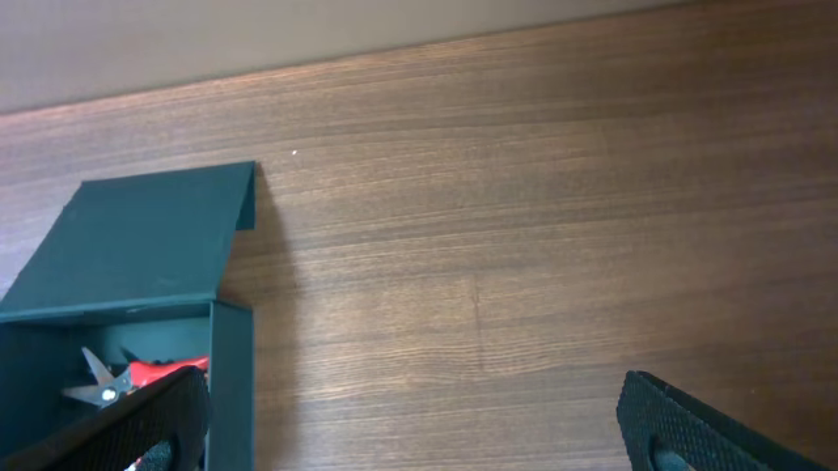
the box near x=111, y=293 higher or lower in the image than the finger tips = higher
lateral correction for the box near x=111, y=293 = left
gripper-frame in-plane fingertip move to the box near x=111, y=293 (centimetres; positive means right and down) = -26.6, 12.9
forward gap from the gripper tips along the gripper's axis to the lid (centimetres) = 28.0
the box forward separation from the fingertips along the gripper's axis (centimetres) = 23.9
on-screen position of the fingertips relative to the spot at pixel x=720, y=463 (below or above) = above
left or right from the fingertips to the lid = left
